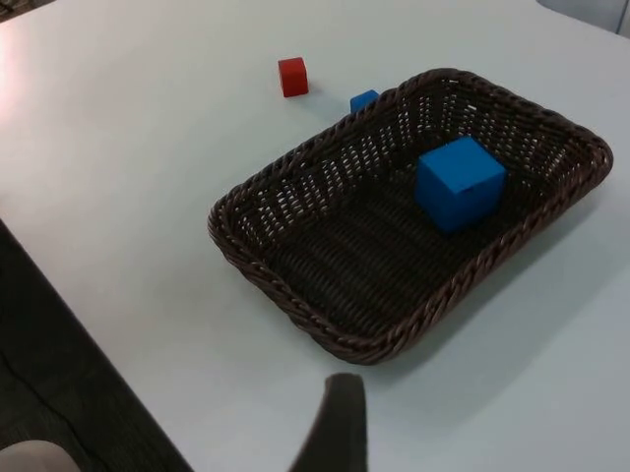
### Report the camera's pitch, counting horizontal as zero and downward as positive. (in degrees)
47 degrees.

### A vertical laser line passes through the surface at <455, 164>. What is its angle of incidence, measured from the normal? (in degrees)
1 degree.

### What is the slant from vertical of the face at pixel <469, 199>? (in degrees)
3 degrees.

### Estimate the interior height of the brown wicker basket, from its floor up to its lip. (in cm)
6.1cm.

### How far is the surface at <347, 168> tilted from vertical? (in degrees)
16 degrees.

